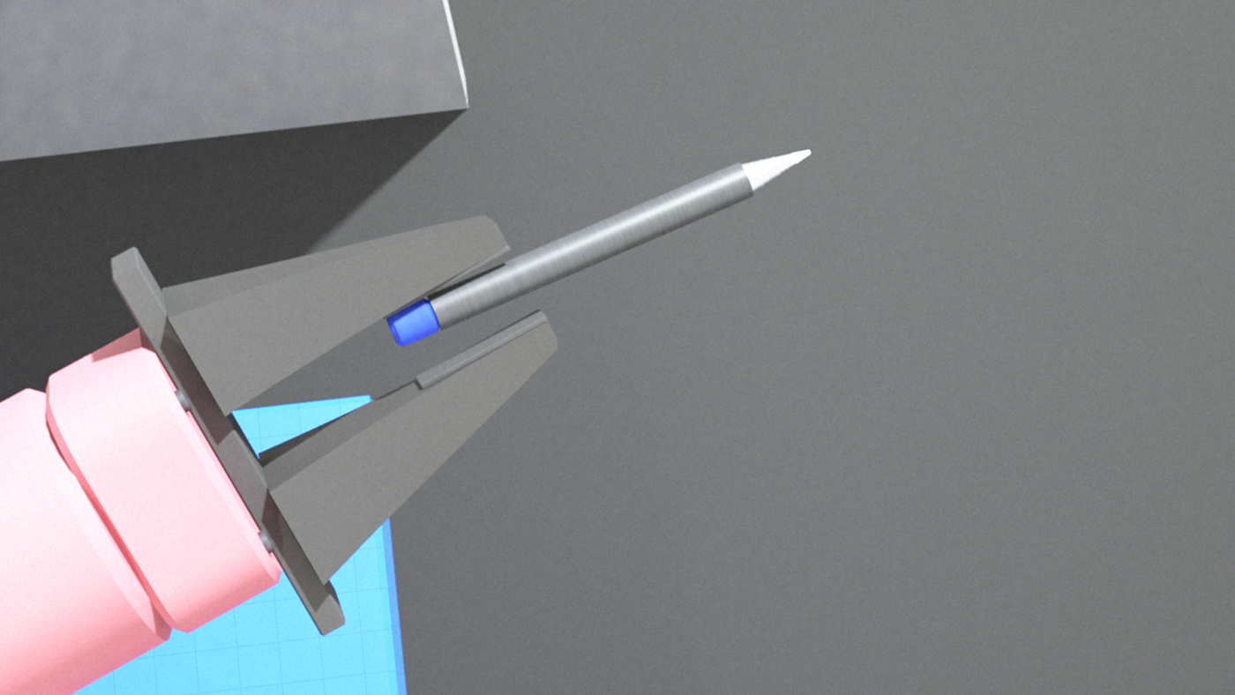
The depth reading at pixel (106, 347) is 49 centimeters.
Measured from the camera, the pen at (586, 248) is 49 centimeters away.
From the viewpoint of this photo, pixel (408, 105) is 145 centimeters away.
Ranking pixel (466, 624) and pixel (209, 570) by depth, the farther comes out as pixel (466, 624).
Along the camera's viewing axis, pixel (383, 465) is 49 centimeters out.
